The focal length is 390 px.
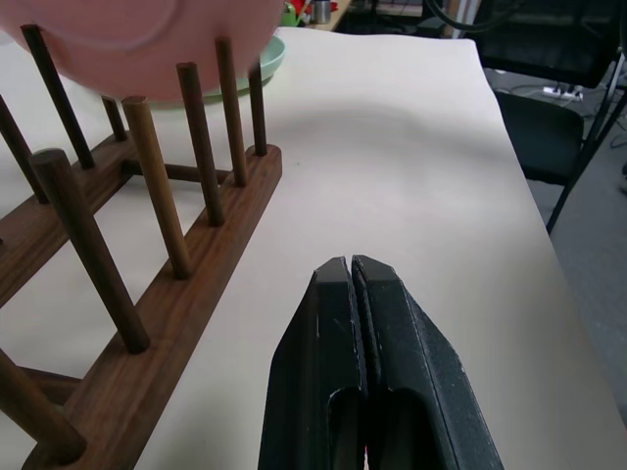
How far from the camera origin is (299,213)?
0.775 feet

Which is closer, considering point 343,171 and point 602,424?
point 602,424

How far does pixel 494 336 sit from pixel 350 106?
0.26m

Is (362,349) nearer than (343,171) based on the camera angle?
Yes

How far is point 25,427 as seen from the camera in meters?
0.10

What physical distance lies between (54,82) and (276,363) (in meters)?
0.22

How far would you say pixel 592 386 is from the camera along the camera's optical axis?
15.4 centimetres

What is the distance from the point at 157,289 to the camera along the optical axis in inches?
6.38

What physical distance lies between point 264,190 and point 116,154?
106 millimetres

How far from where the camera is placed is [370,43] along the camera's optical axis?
0.53 m

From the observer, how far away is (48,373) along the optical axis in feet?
0.47

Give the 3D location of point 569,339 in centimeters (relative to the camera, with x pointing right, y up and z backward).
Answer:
(11.5, -4.6, -17.2)

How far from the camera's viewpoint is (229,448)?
0.436 ft

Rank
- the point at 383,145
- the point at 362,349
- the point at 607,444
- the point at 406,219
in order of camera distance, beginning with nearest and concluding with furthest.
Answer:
the point at 362,349
the point at 607,444
the point at 406,219
the point at 383,145

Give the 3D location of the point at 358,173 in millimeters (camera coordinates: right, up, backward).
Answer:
(32, 44, -272)

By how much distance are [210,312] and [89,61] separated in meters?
0.15

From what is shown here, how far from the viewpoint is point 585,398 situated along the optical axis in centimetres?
15.0

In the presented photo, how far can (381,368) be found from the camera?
6.3 centimetres

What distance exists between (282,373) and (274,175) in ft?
0.64

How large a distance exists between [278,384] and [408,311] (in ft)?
0.09

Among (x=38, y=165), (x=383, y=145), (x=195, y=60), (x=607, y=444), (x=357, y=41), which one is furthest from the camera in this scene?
(x=357, y=41)

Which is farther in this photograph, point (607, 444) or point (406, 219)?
point (406, 219)

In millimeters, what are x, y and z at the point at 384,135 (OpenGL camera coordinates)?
(59, 82, -318)
